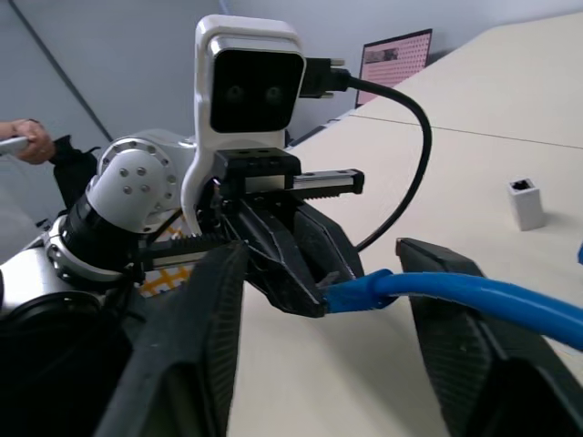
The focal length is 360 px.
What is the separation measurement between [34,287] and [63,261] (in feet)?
0.093

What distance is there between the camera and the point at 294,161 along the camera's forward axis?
0.163 m

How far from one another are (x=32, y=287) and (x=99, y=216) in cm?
7.9

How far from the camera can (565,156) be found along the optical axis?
30.4 centimetres

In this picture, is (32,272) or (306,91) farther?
(32,272)

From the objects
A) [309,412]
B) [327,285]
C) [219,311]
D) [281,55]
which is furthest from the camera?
[309,412]

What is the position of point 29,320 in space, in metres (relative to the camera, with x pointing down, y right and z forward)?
(0.069, -0.180, 0.247)

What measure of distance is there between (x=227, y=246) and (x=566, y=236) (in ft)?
0.831

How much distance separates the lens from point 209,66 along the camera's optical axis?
5.78 inches

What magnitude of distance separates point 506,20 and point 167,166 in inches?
30.08

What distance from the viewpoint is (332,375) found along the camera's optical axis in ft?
0.767

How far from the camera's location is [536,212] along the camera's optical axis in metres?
0.247

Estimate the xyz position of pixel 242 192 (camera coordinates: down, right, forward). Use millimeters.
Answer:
(-13, -20, 158)

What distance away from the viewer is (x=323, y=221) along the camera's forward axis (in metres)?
0.136

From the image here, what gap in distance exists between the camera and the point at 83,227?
0.249m

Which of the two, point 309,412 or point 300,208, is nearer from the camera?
point 300,208

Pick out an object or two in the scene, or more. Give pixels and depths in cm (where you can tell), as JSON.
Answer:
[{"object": "table", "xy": [473, 173]}, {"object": "laptop", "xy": [394, 56], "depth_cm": 89.7}, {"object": "white coupler", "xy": [526, 203], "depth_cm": 24.5}, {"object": "blue cable", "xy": [456, 297]}]

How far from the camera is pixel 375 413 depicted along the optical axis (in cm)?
20.1
